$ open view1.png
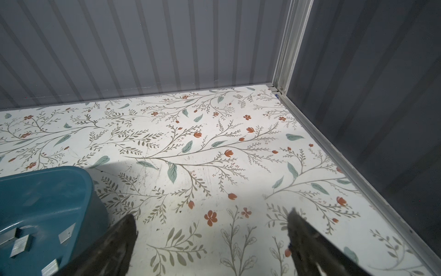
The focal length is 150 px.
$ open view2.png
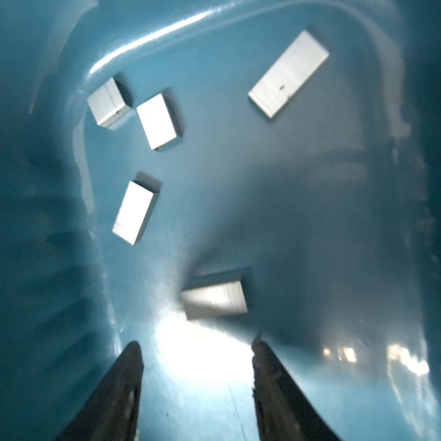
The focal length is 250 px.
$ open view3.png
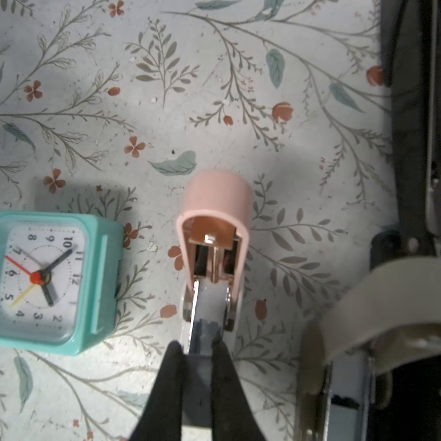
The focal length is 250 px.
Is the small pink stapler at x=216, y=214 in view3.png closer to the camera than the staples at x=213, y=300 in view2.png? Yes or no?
Yes.
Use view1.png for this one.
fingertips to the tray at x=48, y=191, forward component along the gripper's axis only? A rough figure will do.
Around 3 inches.
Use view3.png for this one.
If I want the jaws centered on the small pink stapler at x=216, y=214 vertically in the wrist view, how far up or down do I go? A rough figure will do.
Up 2 inches.
